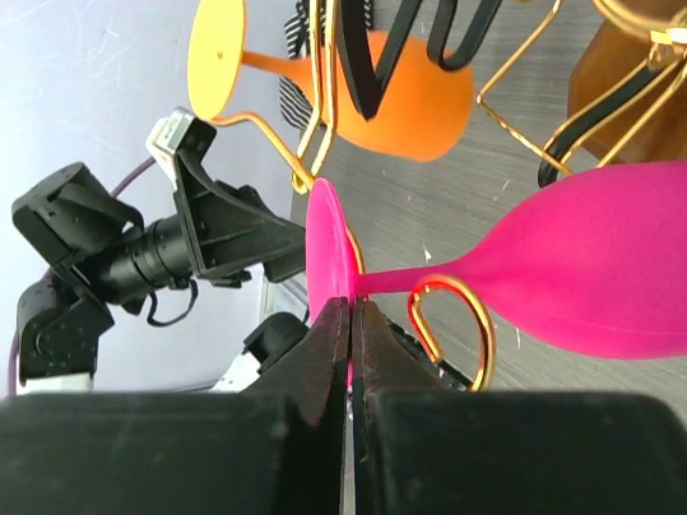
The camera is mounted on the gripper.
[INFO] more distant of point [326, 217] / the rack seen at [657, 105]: rack seen at [657, 105]
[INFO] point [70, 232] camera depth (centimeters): 40
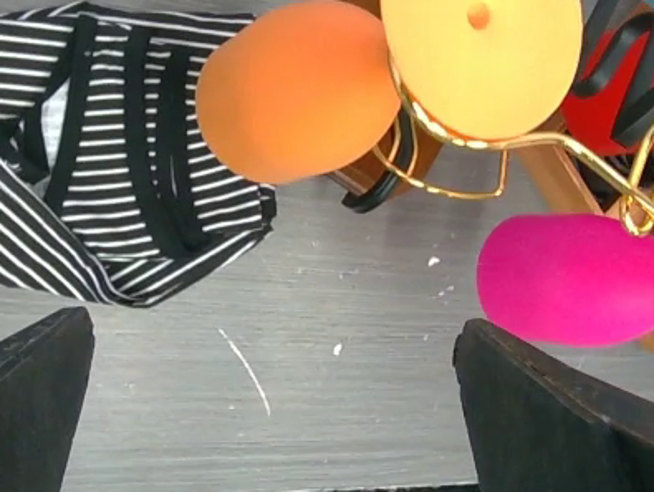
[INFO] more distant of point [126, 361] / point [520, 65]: point [126, 361]
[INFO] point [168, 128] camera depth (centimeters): 42
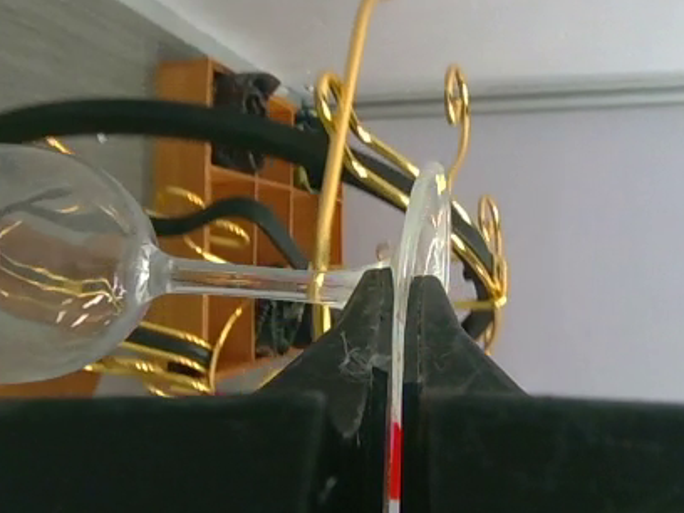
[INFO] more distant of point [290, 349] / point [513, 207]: point [513, 207]
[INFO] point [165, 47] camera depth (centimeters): 55
